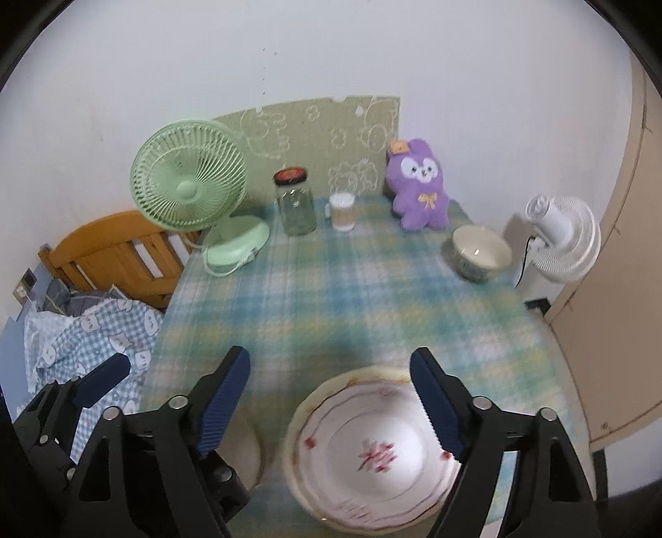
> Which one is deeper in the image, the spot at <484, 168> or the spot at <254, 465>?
Of the spot at <254, 465> and the spot at <484, 168>, the camera is farther from the spot at <484, 168>.
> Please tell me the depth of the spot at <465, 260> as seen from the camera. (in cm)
The spot at <465, 260> is at a depth of 38.5 cm.
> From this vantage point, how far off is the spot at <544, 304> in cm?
The distance from the camera to the spot at <544, 304> is 109.9 cm.
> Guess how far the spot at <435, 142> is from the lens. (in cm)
The depth of the spot at <435, 142> is 52.7 cm.
